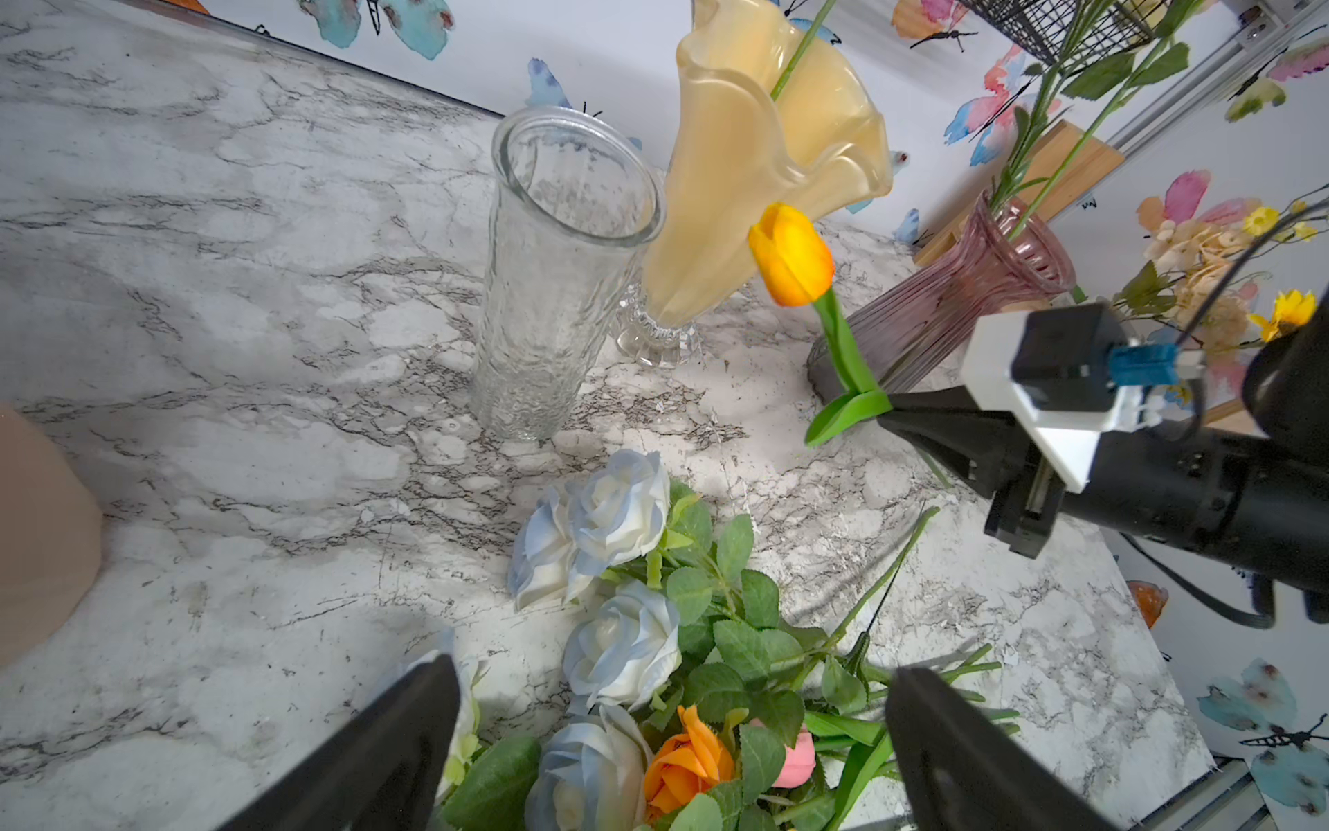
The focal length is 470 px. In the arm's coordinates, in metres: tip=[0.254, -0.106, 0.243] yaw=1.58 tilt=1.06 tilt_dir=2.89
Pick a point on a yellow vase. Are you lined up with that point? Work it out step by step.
Yellow vase: at (749, 145)
Going straight down, the gripper lands at: (509, 707)
Gap right in the image ≈ 0.049 m
Gap up in the image ≈ 0.226 m
Image right, in the arm's axes = (cos(yaw), sin(yaw)) = (cos(1.58), sin(1.58)) = (-0.009, 1.000)
Image up, in the arm's axes = (-sin(yaw), cos(yaw)) = (-1.000, -0.009)
Move = gap right * image right + gap up * image up = 0.049 * (-0.009, 1.000) + 0.226 * (-1.000, -0.009) = (-0.226, 0.047) m
Goal = tip + move = (0.254, -0.106) + (-0.226, 0.047) = (0.028, -0.059) m
Distance to move = sqrt((-0.226)^2 + 0.047^2) = 0.231 m
Lined up (within 0.02 m)? 0.231 >= 0.02, so no
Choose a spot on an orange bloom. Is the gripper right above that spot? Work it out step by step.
Orange bloom: at (694, 763)
Going straight down, the gripper lands at: (509, 707)
Gap right in the image ≈ 0.074 m
Gap up in the image ≈ -0.022 m
Image right, in the arm's axes = (cos(yaw), sin(yaw)) = (cos(1.58), sin(1.58)) = (-0.009, 1.000)
Image up, in the arm's axes = (-sin(yaw), cos(yaw)) = (-1.000, -0.009)
Move = gap right * image right + gap up * image up = 0.074 * (-0.009, 1.000) + (-0.022) * (-1.000, -0.009) = (0.021, 0.074) m
Goal = tip + move = (0.254, -0.106) + (0.021, 0.074) = (0.275, -0.032) m
Distance to move = sqrt(0.021^2 + 0.074^2) = 0.077 m
Lined up (within 0.02 m)? 0.077 >= 0.02, so no
